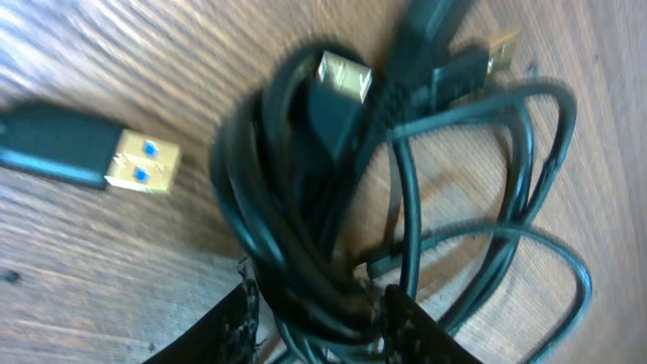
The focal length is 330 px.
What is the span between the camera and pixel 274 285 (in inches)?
3.52

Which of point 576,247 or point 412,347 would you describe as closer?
point 412,347

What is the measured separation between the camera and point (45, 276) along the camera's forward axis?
0.080 m

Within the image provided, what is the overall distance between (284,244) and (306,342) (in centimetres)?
4.7

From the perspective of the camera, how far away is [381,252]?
134mm

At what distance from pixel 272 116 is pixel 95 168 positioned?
4.1 centimetres

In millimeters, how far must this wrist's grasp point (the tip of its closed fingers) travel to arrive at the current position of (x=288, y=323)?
12

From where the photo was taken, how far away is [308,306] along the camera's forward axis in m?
0.090

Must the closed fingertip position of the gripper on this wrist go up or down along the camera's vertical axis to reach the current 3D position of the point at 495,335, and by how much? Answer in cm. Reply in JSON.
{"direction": "down", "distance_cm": 7.0}

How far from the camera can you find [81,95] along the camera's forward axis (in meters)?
0.071

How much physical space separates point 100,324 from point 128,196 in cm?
3.9

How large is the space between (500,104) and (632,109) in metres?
0.144

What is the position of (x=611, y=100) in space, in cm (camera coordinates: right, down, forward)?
(15.8, -4.5, 17.9)

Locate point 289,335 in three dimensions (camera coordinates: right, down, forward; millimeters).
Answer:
(-12, 52, 113)

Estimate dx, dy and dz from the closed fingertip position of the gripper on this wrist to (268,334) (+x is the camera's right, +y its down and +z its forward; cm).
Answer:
(-2.0, 2.3, 2.7)

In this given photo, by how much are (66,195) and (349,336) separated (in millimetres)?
82

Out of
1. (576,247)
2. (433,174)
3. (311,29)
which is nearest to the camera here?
(311,29)

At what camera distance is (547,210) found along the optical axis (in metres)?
0.190

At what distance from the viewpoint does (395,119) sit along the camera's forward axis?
3.91 inches

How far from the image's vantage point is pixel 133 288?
92mm

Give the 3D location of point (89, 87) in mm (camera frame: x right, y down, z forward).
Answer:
(-51, -21, 71)

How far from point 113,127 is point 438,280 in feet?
0.493

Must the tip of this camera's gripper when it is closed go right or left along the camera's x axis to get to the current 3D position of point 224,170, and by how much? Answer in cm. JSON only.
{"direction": "left", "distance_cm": 2.5}

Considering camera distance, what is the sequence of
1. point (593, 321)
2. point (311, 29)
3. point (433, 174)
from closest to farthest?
point (311, 29), point (433, 174), point (593, 321)

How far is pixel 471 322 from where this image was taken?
196mm

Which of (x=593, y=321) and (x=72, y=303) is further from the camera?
(x=593, y=321)

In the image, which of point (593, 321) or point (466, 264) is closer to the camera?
point (466, 264)
